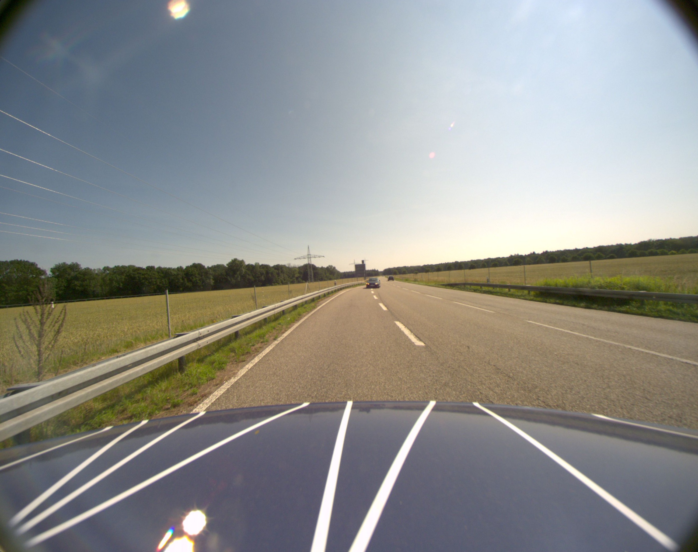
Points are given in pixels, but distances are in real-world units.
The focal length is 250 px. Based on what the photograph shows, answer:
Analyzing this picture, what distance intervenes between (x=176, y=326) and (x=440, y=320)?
48.1 ft

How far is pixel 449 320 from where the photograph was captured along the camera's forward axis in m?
8.99

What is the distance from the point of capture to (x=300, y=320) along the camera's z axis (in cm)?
971

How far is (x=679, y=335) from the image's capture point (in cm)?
630

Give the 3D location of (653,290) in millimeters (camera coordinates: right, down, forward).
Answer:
(12371, 461, 10004)

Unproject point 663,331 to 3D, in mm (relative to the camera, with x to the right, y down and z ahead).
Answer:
(8673, 1454, 6788)

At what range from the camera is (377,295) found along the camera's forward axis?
21173mm

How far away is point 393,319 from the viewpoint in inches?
376

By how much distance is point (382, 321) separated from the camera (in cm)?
916

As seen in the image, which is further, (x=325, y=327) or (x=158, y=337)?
(x=158, y=337)

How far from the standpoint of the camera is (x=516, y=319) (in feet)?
29.1

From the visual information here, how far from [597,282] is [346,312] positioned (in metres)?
11.7

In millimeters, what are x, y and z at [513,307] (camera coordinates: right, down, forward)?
(7907, 1384, 11874)

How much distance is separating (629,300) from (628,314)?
898 mm

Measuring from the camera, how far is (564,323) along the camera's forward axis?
26.9ft

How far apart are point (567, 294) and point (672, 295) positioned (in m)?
3.43

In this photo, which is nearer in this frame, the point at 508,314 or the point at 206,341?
the point at 206,341

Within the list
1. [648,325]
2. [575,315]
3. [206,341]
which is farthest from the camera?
[575,315]

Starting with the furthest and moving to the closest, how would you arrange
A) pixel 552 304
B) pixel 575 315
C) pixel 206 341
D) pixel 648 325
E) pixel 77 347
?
pixel 552 304, pixel 77 347, pixel 575 315, pixel 648 325, pixel 206 341

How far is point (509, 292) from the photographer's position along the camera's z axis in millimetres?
17028

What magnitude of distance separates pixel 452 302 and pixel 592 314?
19.9 feet

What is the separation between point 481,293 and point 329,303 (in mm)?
12364

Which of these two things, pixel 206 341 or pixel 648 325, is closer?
pixel 206 341
